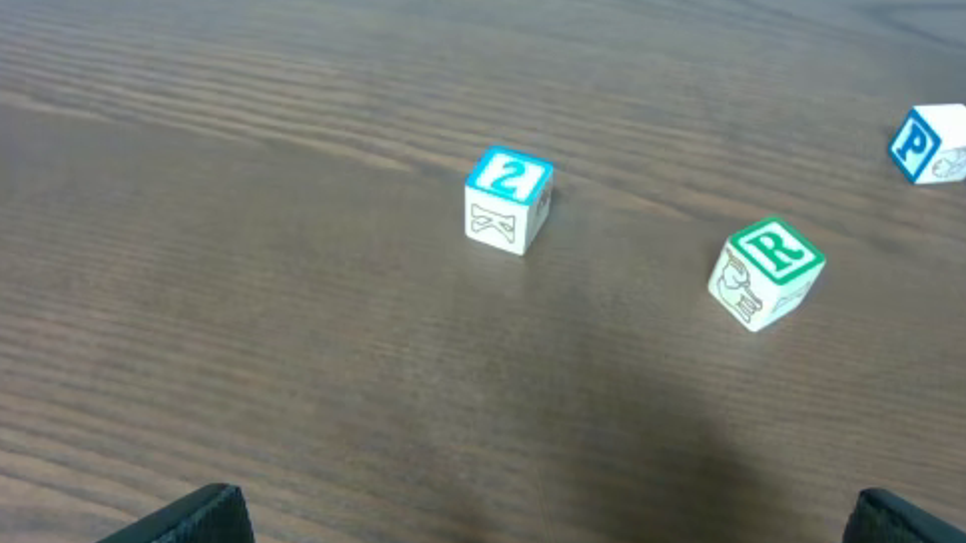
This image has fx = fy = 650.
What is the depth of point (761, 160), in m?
0.34
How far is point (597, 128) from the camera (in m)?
0.34
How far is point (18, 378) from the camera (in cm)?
22.8
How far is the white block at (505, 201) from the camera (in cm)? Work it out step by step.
Real span ≈ 4.0 cm
Endpoints: (492, 243), (521, 154)
Span in pixels = √((521 − 492)² + (243 − 154)²) = 94 px
Distance from the camera = focal length × real span / span in pixels = 650 × 4.0 / 94 = 27.7 cm
